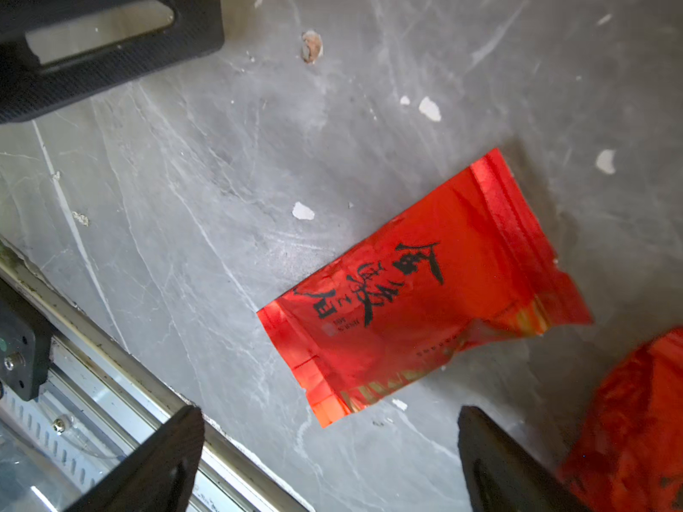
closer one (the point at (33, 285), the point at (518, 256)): point at (518, 256)
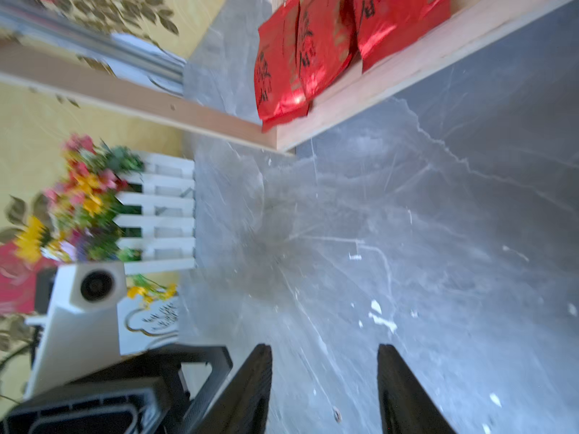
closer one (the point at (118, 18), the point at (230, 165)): point at (230, 165)
